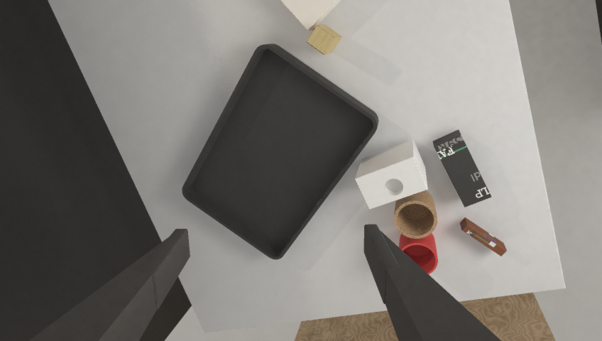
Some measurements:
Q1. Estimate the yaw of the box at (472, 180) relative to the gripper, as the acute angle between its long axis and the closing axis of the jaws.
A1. ~60 degrees

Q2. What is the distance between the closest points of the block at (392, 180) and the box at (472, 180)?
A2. ~21 millimetres

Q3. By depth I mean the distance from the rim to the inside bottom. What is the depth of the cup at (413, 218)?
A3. ~45 millimetres

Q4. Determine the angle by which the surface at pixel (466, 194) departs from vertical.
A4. ~90 degrees

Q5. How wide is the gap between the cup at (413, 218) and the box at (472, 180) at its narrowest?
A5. ~32 millimetres

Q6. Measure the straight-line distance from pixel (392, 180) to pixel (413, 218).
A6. ~105 millimetres

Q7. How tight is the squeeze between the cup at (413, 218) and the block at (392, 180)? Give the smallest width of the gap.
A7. ~19 millimetres

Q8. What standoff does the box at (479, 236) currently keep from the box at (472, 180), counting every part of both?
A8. ~26 millimetres

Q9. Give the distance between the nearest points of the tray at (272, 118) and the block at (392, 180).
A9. ~9 millimetres

